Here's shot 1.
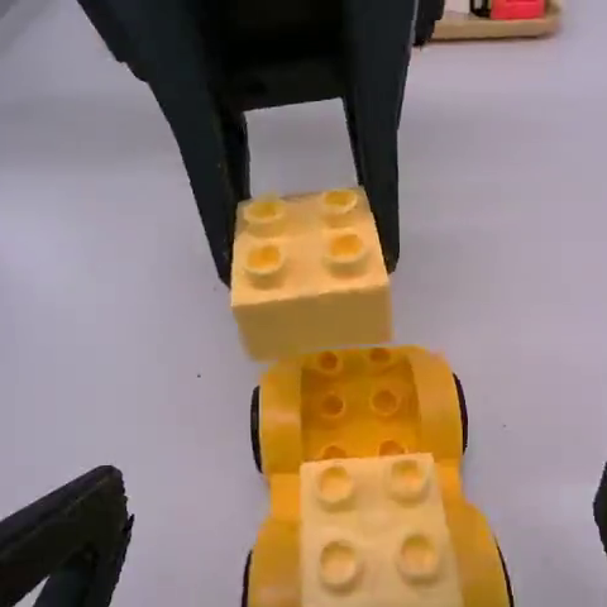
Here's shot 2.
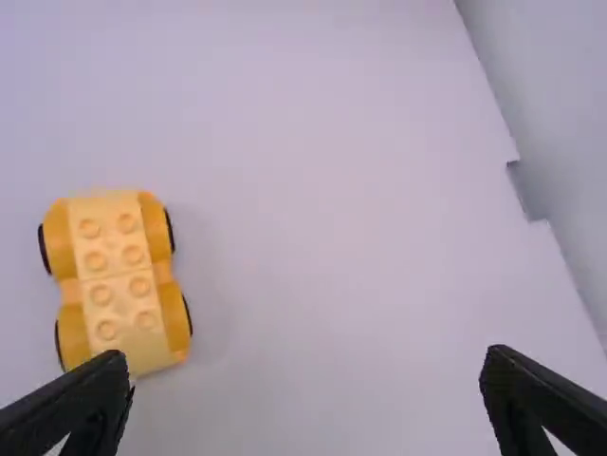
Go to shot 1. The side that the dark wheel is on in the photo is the right.
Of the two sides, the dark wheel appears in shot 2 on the left.
